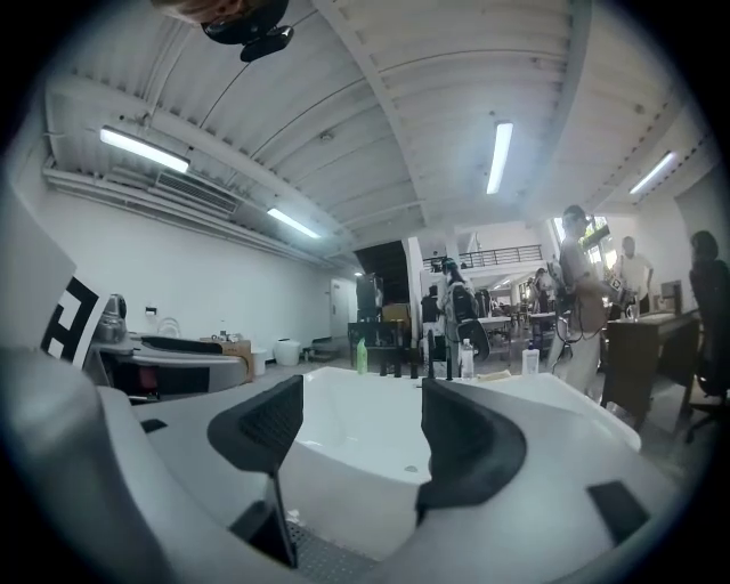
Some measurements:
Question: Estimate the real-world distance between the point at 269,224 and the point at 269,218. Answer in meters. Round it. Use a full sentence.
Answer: The Euclidean distance from the point at 269,224 to the point at 269,218 measures 0.2 meters.

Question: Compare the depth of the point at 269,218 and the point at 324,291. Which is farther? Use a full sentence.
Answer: Ranking the point at 269,218 and the point at 324,291 by depth, the farther comes out as the point at 324,291.

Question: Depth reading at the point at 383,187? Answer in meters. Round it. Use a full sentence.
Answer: Along the camera's viewing axis, the point at 383,187 is 2.3 meters out.

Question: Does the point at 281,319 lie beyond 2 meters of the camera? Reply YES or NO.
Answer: YES

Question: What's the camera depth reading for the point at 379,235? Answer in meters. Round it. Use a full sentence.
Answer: The estimated depth of the point at 379,235 from the camera is 3.6 meters.

